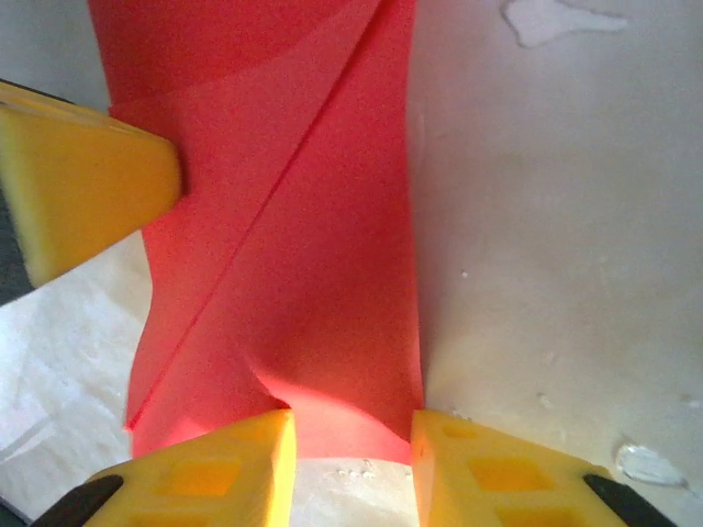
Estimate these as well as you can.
3D distance between point 611,178 and point 616,448 ... 46 mm
point 344,141 observed depth ... 83 mm
estimated depth of point 609,412 ... 72 mm
nearer item, point 360,371 vs point 611,178 ... Point 611,178
real distance point 609,412 to point 21,136 ... 112 mm
Euclidean point 344,141–point 597,130 ... 43 mm
point 21,136 distance from lens ... 76 mm
distance from camera to point 597,130 ... 62 mm
